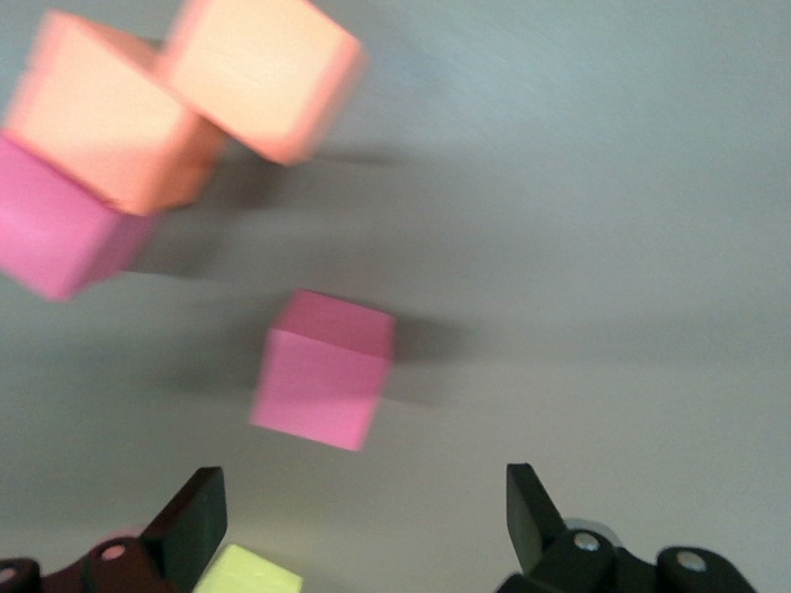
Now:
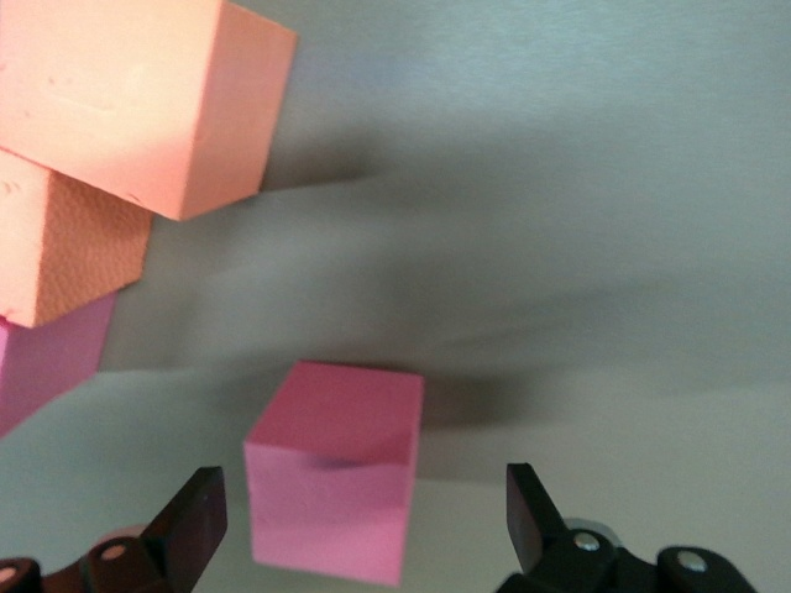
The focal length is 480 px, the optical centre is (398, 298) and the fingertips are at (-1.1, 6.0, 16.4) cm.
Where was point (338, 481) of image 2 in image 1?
[333, 366]
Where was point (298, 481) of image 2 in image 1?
[304, 361]
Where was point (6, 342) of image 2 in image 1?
[113, 222]
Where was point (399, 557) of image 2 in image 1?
[362, 431]
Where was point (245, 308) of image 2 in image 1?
[267, 242]
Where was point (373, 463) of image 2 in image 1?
[362, 354]
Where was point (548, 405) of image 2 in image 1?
[489, 350]
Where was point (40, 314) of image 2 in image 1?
[143, 206]
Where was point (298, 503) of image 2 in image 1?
[298, 379]
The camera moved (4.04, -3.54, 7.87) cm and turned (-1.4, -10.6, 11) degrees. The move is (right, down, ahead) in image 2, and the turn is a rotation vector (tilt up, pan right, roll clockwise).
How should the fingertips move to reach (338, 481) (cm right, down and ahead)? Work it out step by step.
Same point in image 1: (333, 366)
Lens distortion: small
Without the rotation = (333, 366) rotated by (1.4, 10.6, -11) degrees = (435, 356)
Shift in y = 356 - 481 = -125 px
Pixels from centre = 356 - 298 = 58 px
Depth = (focal length * move down - pixels from centre * move ahead) / shift = (480 * (-3.54) - 58 * 7.87) / (-125) = (-1699.2 - 456.46) / (-125) = -2155.66 / (-125) = 17.2 cm
Right of the camera = (x - centre x) * depth / focal length = (338 - 398) * 17.2 / 480 = -2.1 cm
Down from the camera = (y - centre y) * depth / focal length = (481 - 298) * 17.2 / 480 = 6.6 cm
From the fingertips = (right, down, depth) - fingertips = (-2.1, 6.6, 17.2) - (-1.1, 6.0, 16.4) = (-1.0, 0.6, 0.8) cm
Is that point where the fingertips would close? maybe
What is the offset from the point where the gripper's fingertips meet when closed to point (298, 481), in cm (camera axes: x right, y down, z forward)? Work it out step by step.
Same point in image 1: (304, 361)
Lens distortion: small
Without the rotation = (304, 361) rotated by (1.4, 10.6, -11) degrees = (406, 356)
Shift in y = 356 - 481 = -125 px
Pixels from centre = 356 - 298 = 58 px
Depth = (focal length * move down - pixels from centre * move ahead) / shift = (480 * (-3.54) - 58 * 7.87) / (-125) = (-1699.2 - 456.46) / (-125) = -2155.66 / (-125) = 17.2 cm
Right of the camera = (x - centre x) * depth / focal length = (298 - 398) * 17.2 / 480 = -3.6 cm
Down from the camera = (y - centre y) * depth / focal length = (481 - 298) * 17.2 / 480 = 6.6 cm
From the fingertips = (right, down, depth) - fingertips = (-3.6, 6.6, 17.2) - (-1.1, 6.0, 16.4) = (-2.5, 0.6, 0.8) cm
Is that point where the fingertips would close? maybe
